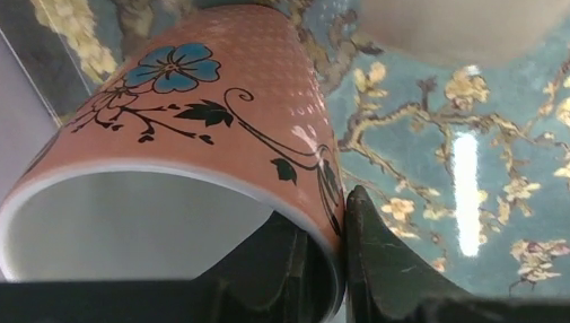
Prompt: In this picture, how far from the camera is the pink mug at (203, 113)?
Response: about 0.11 metres

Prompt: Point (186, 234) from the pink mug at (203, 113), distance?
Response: about 0.07 metres

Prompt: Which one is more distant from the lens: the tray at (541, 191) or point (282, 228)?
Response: the tray at (541, 191)

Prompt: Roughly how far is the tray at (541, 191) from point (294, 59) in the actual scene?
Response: about 0.14 metres

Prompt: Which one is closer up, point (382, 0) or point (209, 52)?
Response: point (209, 52)

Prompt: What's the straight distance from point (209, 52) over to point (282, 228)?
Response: about 0.05 metres

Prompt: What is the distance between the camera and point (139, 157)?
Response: about 0.09 metres

